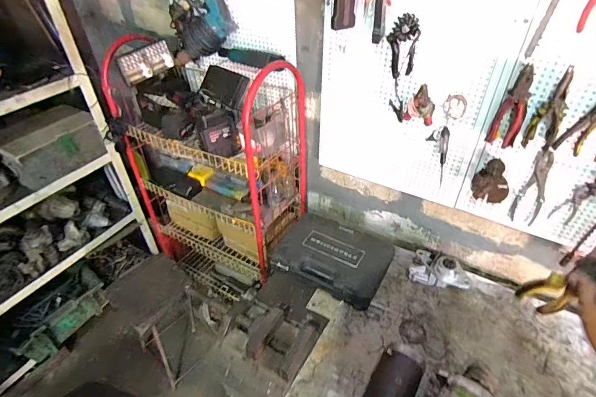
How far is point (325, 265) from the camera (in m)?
1.250
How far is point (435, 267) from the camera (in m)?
1.194
